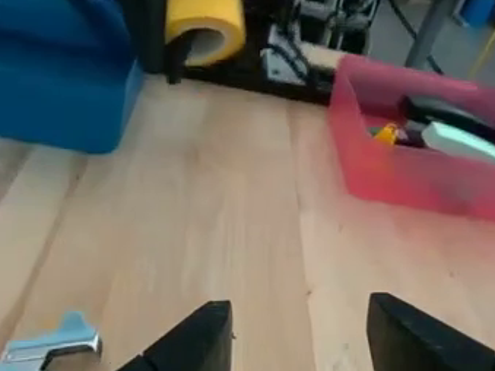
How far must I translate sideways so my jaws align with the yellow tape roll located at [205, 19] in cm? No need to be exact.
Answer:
4 left
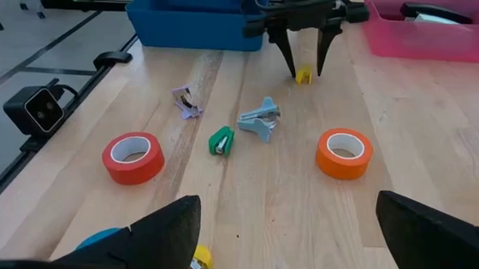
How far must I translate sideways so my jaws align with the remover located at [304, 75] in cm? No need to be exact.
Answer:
6 right
